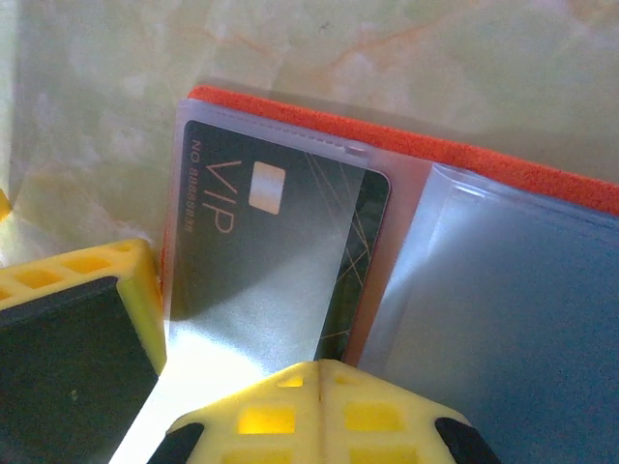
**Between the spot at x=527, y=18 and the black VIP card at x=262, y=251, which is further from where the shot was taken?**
The black VIP card at x=262, y=251.

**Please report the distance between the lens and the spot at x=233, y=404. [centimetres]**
7.0 centimetres.

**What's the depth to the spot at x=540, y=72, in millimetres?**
66 millimetres.

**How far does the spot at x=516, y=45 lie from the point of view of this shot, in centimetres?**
6.7 centimetres.

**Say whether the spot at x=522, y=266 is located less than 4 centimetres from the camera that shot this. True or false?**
False.

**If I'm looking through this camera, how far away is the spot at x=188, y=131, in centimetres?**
10.2 centimetres.

